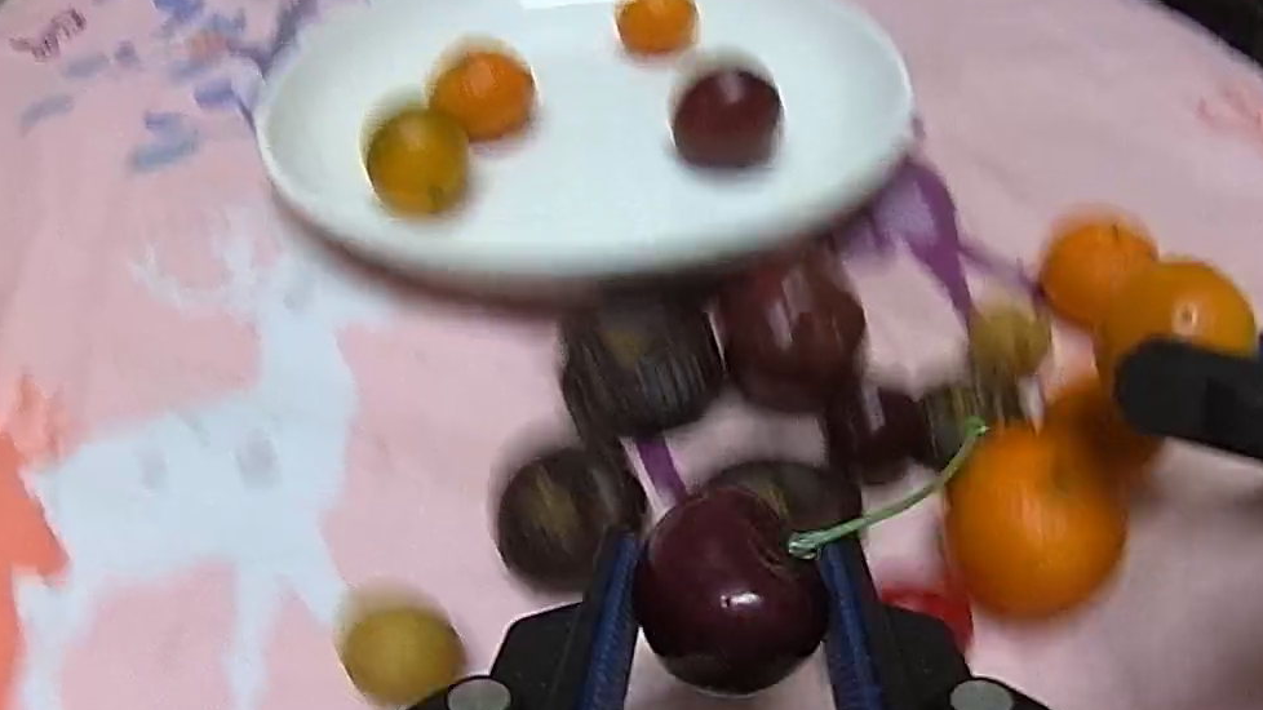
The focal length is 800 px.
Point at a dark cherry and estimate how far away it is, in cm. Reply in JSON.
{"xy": [732, 593], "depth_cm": 10.5}
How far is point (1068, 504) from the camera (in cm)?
16.1
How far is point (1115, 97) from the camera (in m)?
0.37
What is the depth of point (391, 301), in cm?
23.6
